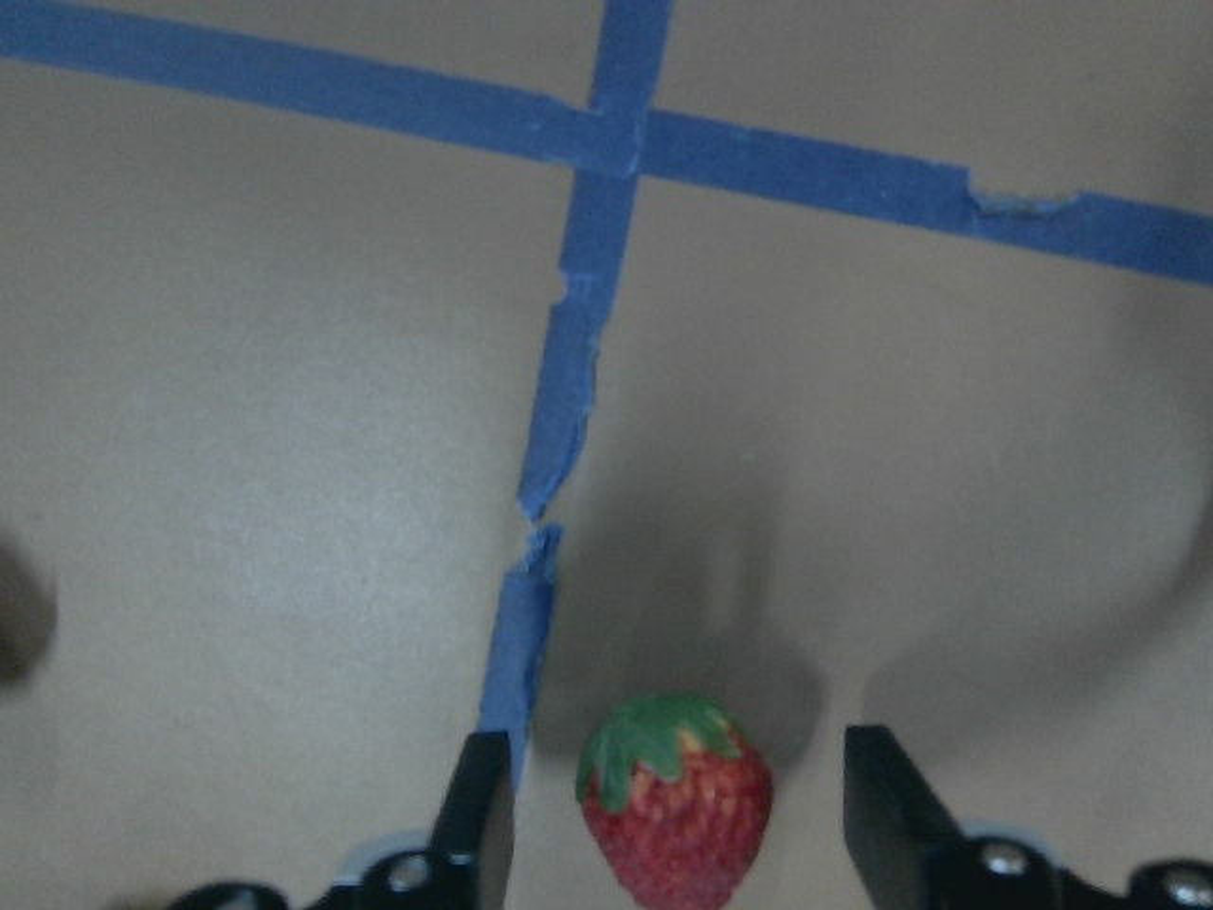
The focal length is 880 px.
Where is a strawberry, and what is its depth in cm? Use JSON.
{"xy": [675, 787], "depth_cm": 12.9}
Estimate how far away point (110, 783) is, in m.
0.172
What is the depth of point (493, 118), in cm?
13.7
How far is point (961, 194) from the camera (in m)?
0.134
